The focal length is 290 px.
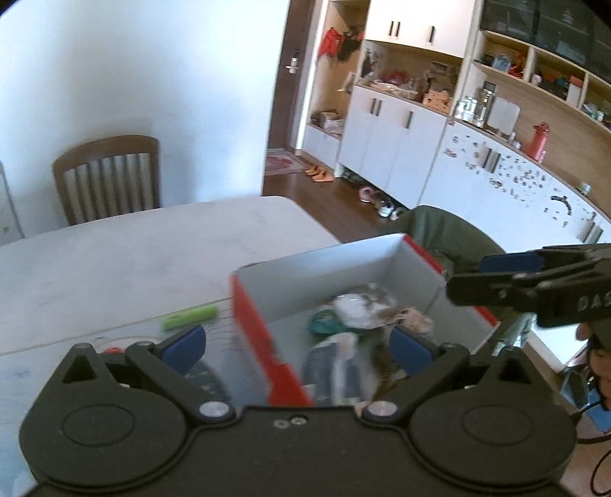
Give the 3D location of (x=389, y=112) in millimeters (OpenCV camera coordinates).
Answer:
(657, -1114, 1824)

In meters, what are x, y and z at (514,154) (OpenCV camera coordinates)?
(1.214, -0.620, 1.189)

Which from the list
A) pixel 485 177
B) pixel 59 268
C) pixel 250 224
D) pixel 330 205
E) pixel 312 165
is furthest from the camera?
pixel 312 165

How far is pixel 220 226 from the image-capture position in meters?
0.515

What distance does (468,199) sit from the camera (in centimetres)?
153.1

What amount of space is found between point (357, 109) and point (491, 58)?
3.887 feet

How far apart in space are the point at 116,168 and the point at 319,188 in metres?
1.760

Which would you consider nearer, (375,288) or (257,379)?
(257,379)

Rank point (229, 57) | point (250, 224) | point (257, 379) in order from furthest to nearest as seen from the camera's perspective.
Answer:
point (229, 57) > point (250, 224) > point (257, 379)

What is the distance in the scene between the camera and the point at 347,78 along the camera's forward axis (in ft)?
6.762

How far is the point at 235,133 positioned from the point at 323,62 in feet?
5.921

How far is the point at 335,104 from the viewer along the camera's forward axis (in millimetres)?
2476

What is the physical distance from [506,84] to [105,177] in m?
2.267

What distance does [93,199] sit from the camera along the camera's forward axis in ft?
2.798

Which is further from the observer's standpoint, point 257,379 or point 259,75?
point 259,75

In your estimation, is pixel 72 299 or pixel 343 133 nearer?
pixel 72 299

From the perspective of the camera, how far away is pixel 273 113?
8.496ft

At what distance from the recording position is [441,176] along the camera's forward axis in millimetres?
1652

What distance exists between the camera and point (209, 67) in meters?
0.873

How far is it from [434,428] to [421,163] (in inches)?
79.24

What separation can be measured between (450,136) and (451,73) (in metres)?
0.603

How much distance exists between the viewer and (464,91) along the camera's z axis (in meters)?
1.348

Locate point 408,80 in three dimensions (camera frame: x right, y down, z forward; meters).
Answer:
(0.860, -1.456, 1.811)
